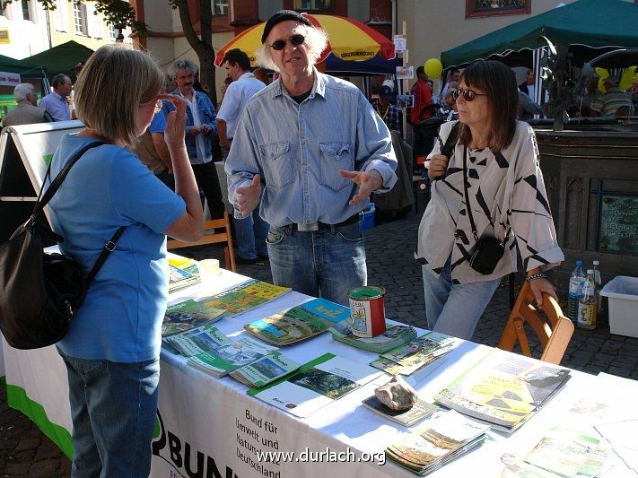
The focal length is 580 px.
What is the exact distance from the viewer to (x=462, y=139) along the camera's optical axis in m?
2.49

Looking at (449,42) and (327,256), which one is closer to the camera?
(327,256)

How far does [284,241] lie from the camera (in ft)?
8.57

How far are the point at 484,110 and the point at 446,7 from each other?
16.8 m

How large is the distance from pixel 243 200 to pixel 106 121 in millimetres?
878

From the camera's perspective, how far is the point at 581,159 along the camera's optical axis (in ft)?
14.6

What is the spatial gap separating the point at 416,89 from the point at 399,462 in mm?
11776

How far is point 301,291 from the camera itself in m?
2.70

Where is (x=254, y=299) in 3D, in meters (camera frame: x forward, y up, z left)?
(2.51, -0.26, 0.28)

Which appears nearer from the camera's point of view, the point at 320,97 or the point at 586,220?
the point at 320,97

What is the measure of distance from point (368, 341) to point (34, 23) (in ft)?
72.6

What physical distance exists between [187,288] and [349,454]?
1.55 metres

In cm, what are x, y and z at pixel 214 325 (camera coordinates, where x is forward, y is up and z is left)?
(226, -33, 40)

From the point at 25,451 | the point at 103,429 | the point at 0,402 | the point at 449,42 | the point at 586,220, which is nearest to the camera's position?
the point at 103,429

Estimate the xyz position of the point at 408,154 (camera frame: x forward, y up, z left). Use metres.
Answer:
(8.15, 1.18, -1.25)

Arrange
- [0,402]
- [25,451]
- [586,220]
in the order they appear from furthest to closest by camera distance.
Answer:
[586,220], [0,402], [25,451]

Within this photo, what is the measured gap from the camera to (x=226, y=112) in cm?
621

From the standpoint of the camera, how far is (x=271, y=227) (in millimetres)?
2682

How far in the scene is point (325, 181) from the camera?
253 centimetres

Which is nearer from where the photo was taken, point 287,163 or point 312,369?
point 312,369

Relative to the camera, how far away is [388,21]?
19918mm

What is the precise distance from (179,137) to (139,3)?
982 inches

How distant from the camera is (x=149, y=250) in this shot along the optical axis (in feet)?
5.59
